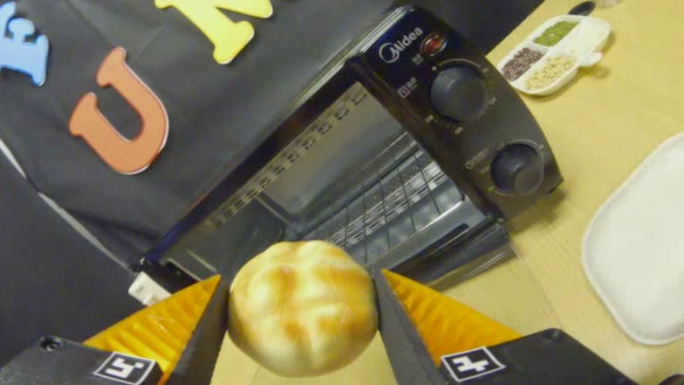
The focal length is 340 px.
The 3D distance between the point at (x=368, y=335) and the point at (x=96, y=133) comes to 946 mm.
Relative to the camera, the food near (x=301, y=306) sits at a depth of 126 mm.
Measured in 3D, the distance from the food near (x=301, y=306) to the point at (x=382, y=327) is 36 mm.
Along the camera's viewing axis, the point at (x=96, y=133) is 730 mm out.
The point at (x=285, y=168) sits 235 mm from the camera.
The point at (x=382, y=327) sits 131 mm from the camera.
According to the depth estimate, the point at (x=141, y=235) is 875 mm from the camera.
